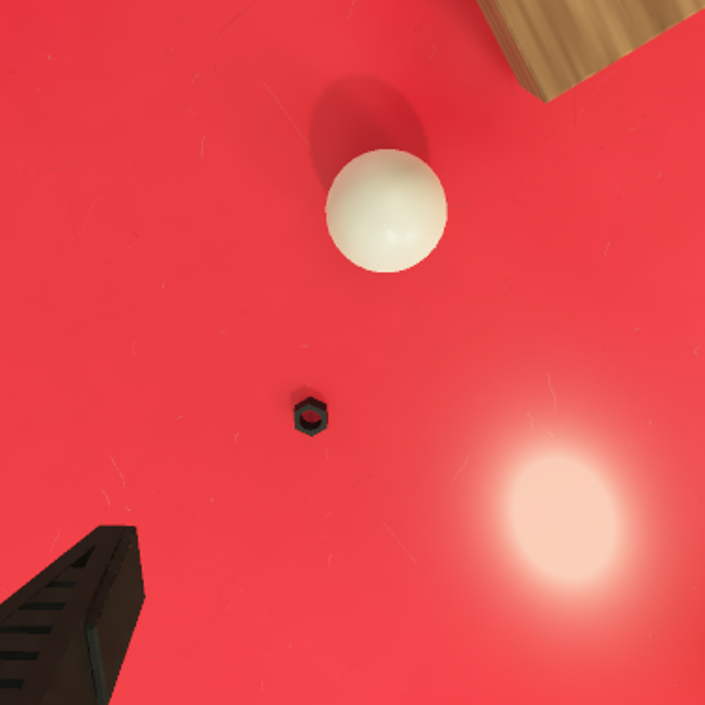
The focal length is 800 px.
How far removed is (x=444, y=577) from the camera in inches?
13.73

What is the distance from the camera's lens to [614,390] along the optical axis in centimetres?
30.9

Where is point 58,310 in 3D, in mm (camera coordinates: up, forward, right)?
(16, 306, -113)

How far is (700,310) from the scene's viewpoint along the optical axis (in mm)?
294

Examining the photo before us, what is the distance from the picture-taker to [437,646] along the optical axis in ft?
1.197

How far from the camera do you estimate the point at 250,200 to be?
0.286 metres

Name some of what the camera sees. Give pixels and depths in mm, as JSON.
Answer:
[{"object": "nut", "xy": [310, 426], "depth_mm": 318}, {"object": "ball", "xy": [387, 211], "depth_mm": 245}]

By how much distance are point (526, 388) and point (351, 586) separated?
121 mm

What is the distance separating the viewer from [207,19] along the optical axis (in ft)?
0.861

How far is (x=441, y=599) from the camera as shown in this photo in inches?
13.93

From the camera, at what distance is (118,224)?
29.2cm

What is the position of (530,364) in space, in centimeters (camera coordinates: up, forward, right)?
(-0.5, 30.6, 6.8)
